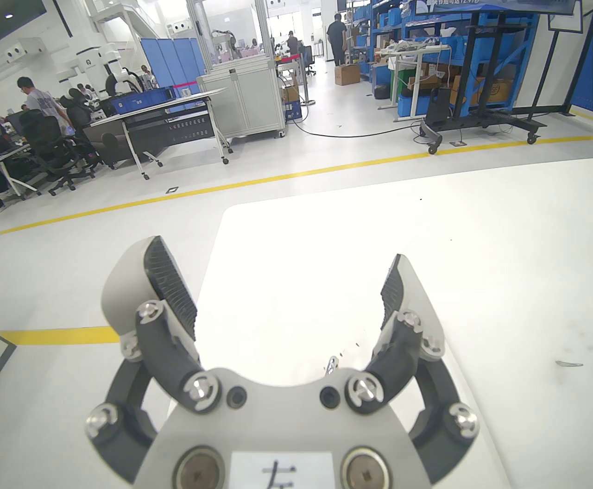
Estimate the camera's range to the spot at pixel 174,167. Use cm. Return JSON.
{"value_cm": 247.0}
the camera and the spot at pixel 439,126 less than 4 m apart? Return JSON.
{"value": true}
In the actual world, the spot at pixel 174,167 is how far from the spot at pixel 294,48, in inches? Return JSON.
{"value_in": 137.7}
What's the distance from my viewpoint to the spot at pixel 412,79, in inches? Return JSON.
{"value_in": 106.0}
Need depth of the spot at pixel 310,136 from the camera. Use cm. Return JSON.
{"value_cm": 251.6}
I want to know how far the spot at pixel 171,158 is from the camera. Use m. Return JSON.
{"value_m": 2.717}
